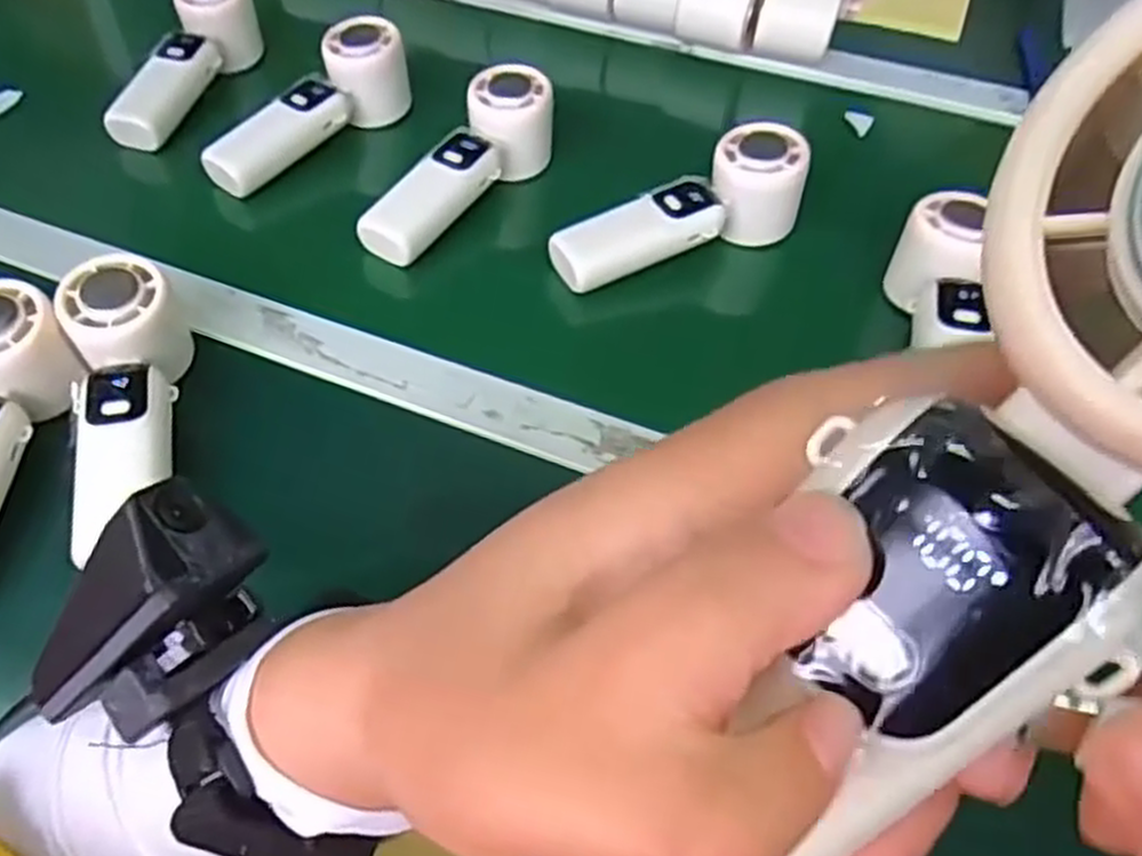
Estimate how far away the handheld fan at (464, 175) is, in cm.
54.8
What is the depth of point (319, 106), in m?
0.561
